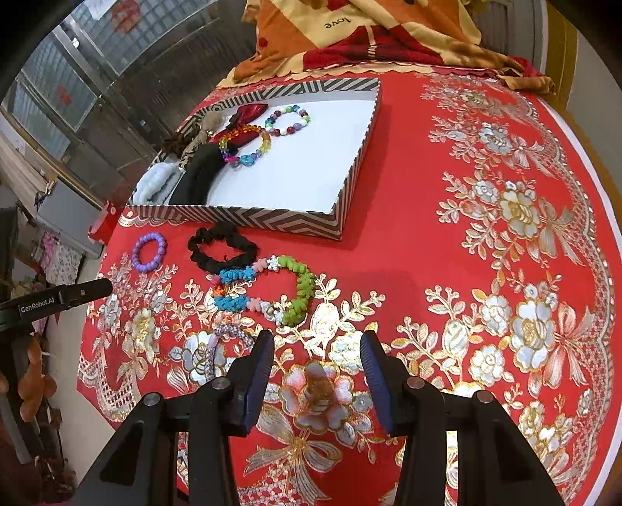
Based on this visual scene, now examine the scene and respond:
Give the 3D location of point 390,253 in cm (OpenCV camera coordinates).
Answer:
(5.7, -1.7, 17.3)

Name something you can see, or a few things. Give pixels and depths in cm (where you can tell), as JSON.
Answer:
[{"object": "ruffled black scrunchie", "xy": [222, 248], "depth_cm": 21.8}, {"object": "embroidered red cloth", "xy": [447, 218], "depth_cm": 17.0}, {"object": "red gold-embroidered tablecloth", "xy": [486, 241], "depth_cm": 15.4}, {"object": "striped shallow cardboard tray", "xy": [248, 218], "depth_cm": 19.4}, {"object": "pale beaded bracelet", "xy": [221, 342]}, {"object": "knobbly multicolour bracelet", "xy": [268, 288]}]

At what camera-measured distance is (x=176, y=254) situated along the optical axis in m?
0.238

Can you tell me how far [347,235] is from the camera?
18.9 centimetres

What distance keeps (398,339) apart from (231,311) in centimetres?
13.3

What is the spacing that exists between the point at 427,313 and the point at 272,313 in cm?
11.1

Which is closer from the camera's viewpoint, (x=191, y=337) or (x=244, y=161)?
(x=191, y=337)

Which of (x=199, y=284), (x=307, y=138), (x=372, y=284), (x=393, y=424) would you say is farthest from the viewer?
(x=307, y=138)

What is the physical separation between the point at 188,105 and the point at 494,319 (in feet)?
3.939

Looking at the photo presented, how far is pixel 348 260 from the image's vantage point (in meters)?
0.180

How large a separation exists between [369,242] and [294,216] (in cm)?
6.1

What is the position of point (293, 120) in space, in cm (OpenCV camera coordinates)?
(-2.7, -20.8, 27.1)

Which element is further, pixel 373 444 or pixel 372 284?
pixel 372 284

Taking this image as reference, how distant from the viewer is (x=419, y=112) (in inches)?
8.96

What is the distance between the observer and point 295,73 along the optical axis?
1.158ft

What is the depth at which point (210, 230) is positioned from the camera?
21.9cm

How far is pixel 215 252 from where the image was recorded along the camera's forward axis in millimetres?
219

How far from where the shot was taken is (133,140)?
836mm
